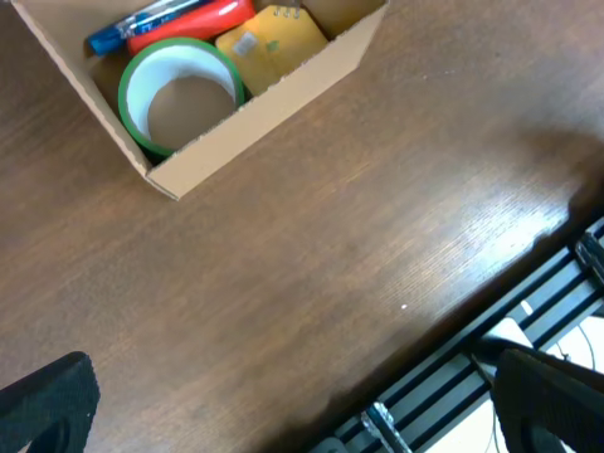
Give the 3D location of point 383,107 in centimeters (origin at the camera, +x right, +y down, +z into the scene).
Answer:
(7.2, -10.5, 36.1)

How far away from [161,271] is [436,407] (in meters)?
0.250

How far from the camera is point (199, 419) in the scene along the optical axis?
33.1cm

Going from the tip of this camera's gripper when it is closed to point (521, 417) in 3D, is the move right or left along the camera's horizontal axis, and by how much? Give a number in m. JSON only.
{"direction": "right", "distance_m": 0.048}

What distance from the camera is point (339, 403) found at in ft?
1.123

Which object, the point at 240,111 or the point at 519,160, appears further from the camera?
the point at 519,160

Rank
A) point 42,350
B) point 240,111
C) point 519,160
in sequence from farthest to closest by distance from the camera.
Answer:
point 519,160 > point 42,350 > point 240,111

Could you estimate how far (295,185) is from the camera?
34.9cm

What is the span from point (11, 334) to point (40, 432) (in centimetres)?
30.9

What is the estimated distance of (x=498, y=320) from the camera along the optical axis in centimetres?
33.8

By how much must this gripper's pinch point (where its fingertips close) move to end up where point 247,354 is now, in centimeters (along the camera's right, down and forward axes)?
(-4.4, 7.2, 24.2)

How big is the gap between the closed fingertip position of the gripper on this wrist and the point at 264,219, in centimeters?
25.5

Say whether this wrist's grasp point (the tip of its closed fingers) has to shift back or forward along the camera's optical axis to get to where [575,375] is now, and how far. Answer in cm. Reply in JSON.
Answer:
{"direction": "back", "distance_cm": 1.9}

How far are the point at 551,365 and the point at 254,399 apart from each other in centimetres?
29.2

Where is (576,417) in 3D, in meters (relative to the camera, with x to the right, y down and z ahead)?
(0.047, 0.033, 0.069)

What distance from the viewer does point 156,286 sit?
0.333 meters

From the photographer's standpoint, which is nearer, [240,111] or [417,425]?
[240,111]

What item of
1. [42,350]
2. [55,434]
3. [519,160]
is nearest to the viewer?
[55,434]

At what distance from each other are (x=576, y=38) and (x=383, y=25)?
0.188 m

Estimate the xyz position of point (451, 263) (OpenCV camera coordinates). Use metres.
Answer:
(0.131, 0.033, 0.359)

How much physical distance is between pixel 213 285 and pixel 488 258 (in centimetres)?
24.1

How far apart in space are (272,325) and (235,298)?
1.48 inches

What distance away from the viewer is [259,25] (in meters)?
0.338

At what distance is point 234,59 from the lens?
333 millimetres

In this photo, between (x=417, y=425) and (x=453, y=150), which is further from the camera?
(x=453, y=150)

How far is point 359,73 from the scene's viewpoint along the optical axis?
1.182 ft

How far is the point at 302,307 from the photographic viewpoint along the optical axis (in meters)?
0.344
